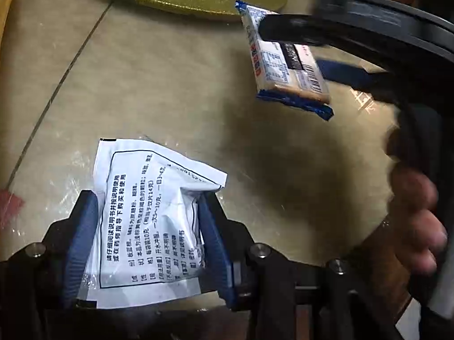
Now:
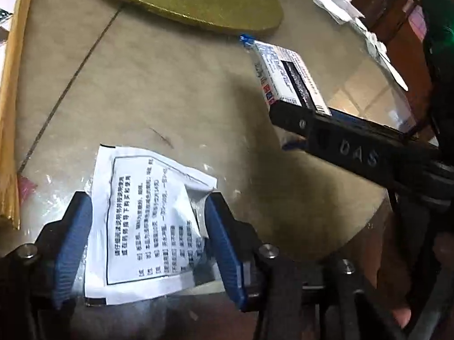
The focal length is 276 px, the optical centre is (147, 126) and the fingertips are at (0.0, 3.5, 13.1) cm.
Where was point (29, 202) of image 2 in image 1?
[17, 219]
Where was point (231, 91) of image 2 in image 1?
[231, 84]
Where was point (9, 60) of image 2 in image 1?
out of view
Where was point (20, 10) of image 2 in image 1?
out of view
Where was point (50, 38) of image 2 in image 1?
[37, 43]
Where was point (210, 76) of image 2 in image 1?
[208, 69]
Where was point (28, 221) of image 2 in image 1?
[17, 238]
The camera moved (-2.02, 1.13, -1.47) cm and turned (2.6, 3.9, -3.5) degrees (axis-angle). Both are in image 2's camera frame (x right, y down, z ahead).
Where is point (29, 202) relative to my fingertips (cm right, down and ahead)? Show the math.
Same point in image 1: (17, 219)
Lens distortion: too large to triangulate
Depth by eye ≈ 15.5 cm
Right of the camera ≈ -7.4 cm
Down from the camera ≈ 4.7 cm
From the fingertips = (right, down, depth) - fingertips = (-7.4, 4.7, 15.5) - (0.0, 3.5, 13.1) = (-7.4, 1.2, 2.4) cm
Between the fingers? no
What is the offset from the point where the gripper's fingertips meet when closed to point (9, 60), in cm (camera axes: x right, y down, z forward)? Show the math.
Same point in image 1: out of view, so can't triangulate
Depth by eye ≈ 11.6 cm
Right of the camera ≈ -6.6 cm
Down from the camera ≈ -3.1 cm
From the fingertips = (right, down, depth) - fingertips = (-6.6, -3.1, 11.6) - (0.0, 3.5, 13.1) = (-6.6, -6.6, -1.5) cm
Between the fingers? no
